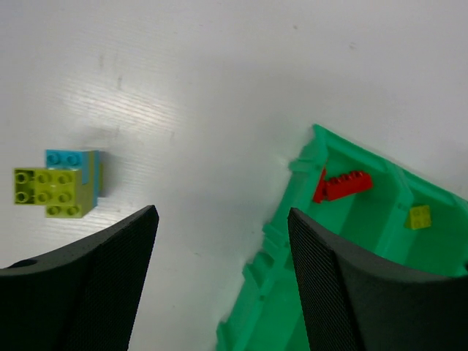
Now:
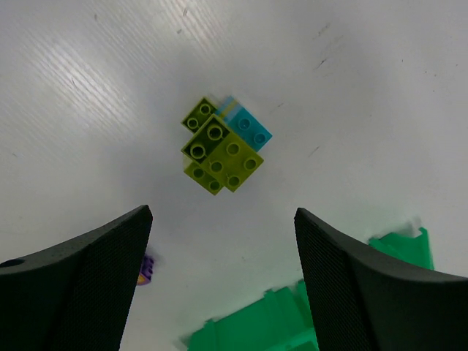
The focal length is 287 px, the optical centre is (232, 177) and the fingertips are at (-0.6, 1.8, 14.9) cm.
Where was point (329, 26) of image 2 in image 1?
[104, 55]
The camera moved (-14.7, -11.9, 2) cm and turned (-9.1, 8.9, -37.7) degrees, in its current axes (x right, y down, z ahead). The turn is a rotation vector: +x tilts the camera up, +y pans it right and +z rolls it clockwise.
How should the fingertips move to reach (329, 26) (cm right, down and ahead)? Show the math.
In image 1: (104, 55)
Lens distortion: small
Corrected for the turn = (104, 55) rotated by (9.1, -8.9, 37.7) degrees = (172, -91)
Shift in x = 172 - 329 = -157 px
Pixels from centre = 172 - 232 = -60 px
Depth = (focal length · move right - pixels from centre · move ahead) / shift = (287 · (-14.7) - (-60) · 2) / (-157) = (-4218.9 - (-120)) / (-157) = -4098.9 / (-157) = 26.1 cm
Right of the camera ≈ 8.9 cm
Down from the camera ≈ -13.9 cm
Offset = (right, down, depth) - fingertips = (8.9, -13.9, 26.1) - (-0.6, 1.8, 14.9) = (9.5, -15.7, 11.2) cm
If I closed now, would that point be between the fingertips? no
